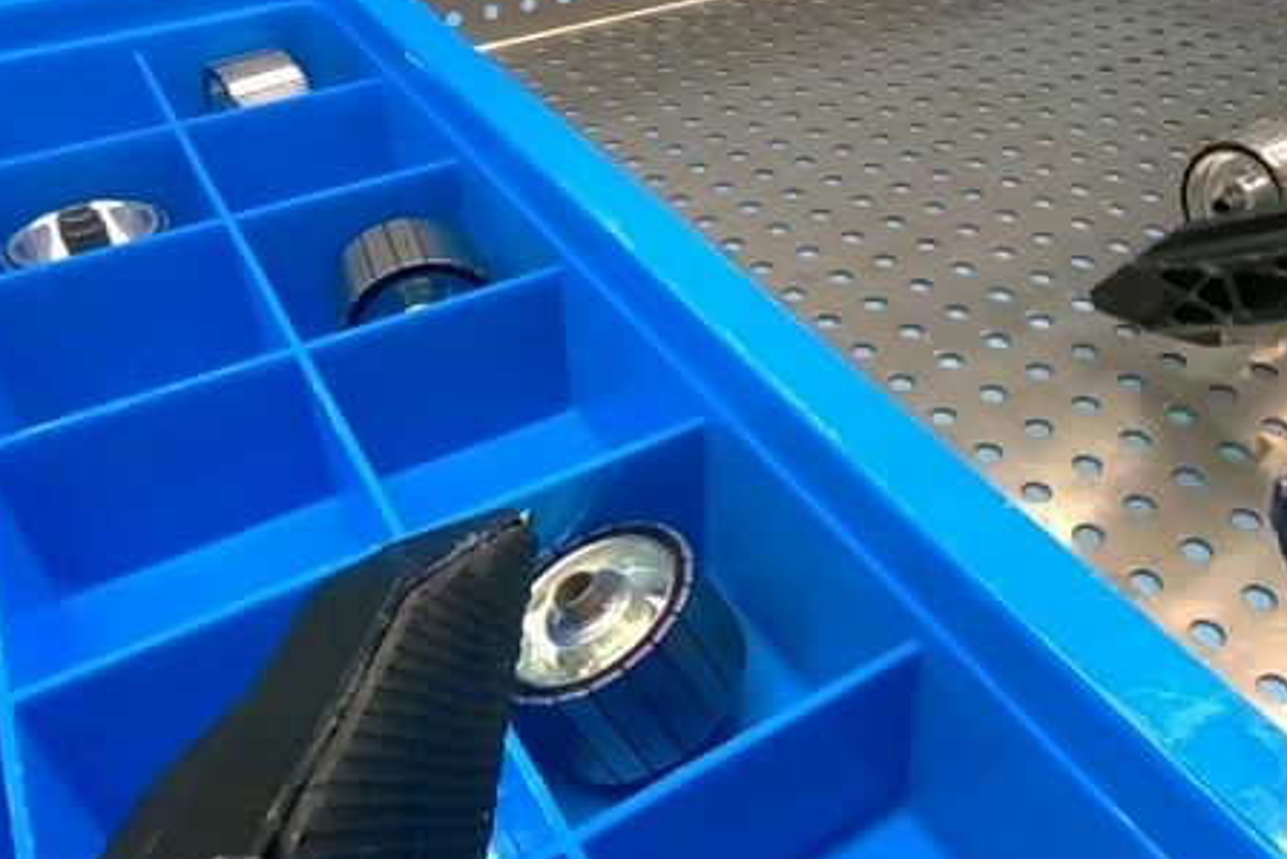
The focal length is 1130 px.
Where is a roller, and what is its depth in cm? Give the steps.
Location: (619, 644)
Edge pixels: (615, 785), (650, 526)
Span in pixels = √((650 - 615)² + (785 - 526)²) = 261 px
True span ≈ 3.8 cm
Depth = focal length · true span / span in pixels = 1130 · 3.8 / 261 = 16.5 cm
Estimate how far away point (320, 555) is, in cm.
20.8
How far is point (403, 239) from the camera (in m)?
0.231
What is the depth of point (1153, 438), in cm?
25.2
